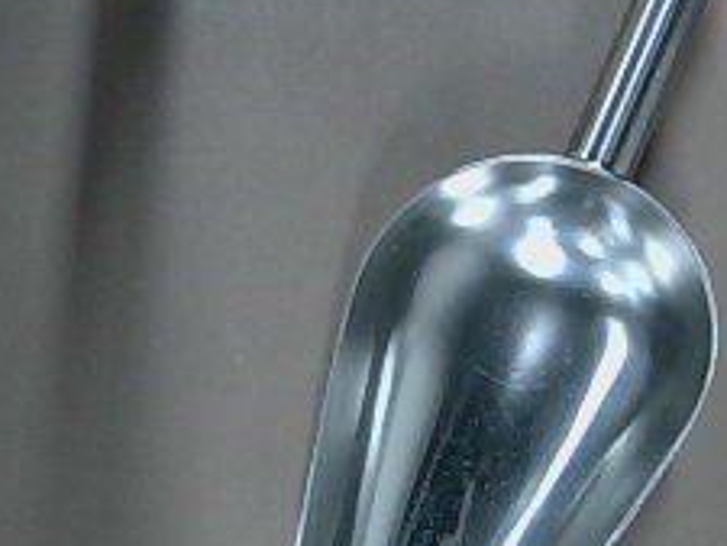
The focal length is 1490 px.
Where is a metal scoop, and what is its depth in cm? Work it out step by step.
Pixel: (508, 408)
Edge pixels: (427, 185), (712, 299)
Size in pixels = sqrt((712 - 427)^2 + (299 - 185)^2) = 307 px
Real size: about 8.4 cm
Depth = focal length * real size / size in pixels = 1490 * 8.4 / 307 = 40.8 cm
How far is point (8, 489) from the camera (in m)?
0.436
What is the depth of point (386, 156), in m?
0.438
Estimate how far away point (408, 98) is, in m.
0.439
